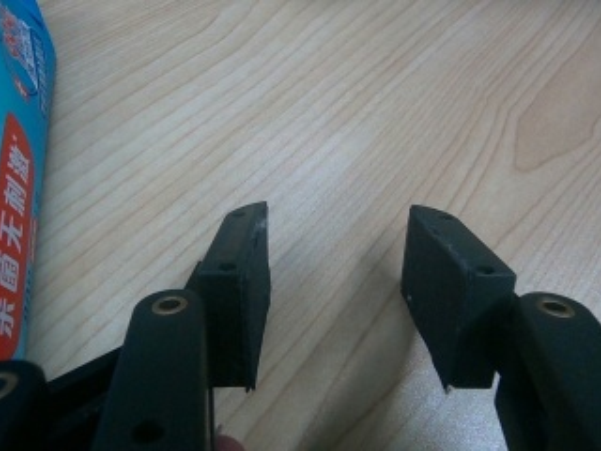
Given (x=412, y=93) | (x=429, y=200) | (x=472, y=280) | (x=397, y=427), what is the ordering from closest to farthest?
(x=472, y=280), (x=397, y=427), (x=429, y=200), (x=412, y=93)

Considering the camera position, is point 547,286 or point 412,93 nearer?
point 547,286

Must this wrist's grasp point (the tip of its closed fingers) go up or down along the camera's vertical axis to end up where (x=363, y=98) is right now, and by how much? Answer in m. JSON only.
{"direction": "up", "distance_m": 0.052}

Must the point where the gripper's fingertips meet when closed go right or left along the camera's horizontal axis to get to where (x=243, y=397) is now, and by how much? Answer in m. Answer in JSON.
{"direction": "left", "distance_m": 0.024}

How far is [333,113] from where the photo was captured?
0.14 meters

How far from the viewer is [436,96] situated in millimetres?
146

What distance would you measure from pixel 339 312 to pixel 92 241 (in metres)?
0.07

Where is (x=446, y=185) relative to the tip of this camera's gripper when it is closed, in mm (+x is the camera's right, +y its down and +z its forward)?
(35, -19, 14)

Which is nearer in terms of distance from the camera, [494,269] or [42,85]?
[494,269]

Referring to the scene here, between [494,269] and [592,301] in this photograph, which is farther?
[592,301]

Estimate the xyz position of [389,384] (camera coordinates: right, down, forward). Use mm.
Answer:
(21, 38, 97)

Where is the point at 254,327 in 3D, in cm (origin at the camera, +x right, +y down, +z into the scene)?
(-0.9, 2.0, 7.8)

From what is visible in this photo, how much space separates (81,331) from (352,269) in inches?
2.80

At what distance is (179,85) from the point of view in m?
0.14

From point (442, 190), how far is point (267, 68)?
0.08 m

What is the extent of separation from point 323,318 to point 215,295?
1.61 inches

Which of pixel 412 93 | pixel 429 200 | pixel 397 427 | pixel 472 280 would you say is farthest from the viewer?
pixel 412 93

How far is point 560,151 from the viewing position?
135 mm

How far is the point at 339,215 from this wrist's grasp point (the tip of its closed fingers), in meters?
0.01

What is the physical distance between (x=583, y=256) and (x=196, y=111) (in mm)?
128

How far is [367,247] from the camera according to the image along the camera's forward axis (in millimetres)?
115

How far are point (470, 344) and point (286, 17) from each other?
0.15 m

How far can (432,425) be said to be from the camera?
3.65 inches

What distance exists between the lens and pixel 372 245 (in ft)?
0.38

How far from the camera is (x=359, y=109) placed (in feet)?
0.46

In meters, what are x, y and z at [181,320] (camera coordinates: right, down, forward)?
(-0.019, 0.015, 0.065)

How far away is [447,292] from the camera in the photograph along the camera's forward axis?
0.251 ft
